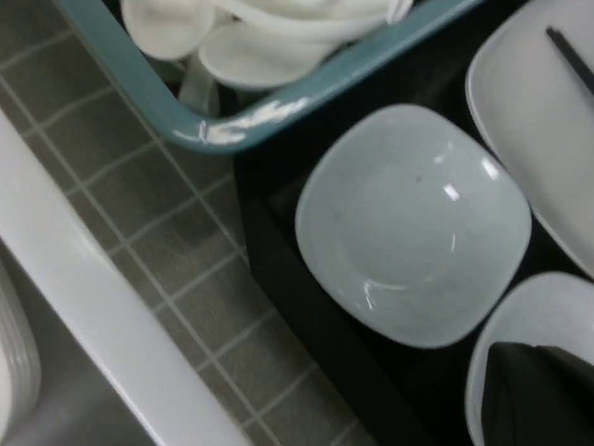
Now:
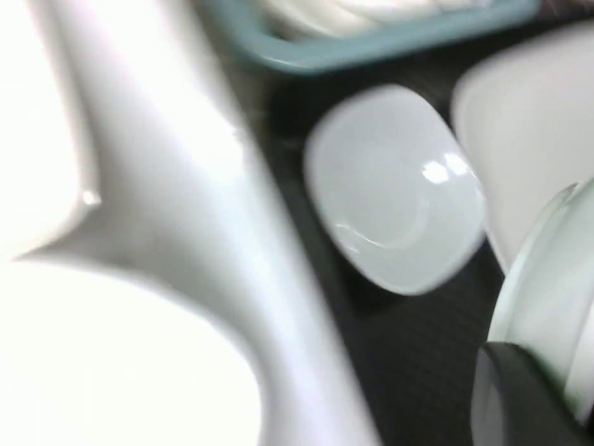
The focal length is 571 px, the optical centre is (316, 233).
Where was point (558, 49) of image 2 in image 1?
out of view
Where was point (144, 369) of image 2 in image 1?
out of view
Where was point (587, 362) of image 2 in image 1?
moved
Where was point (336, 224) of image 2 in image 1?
[349, 276]
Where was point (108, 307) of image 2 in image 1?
out of view
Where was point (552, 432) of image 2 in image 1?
on the gripper
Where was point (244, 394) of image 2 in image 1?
out of view
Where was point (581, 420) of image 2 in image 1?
on the gripper
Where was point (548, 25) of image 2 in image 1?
out of view
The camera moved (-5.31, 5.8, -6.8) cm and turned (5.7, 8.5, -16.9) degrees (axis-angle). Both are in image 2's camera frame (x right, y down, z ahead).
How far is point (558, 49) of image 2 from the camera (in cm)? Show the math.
In image 1: out of view, so can't triangulate
Estimated depth ≈ 48.5 cm
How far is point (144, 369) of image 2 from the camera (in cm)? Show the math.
In image 1: out of view, so can't triangulate
Estimated depth ≈ 20.3 cm
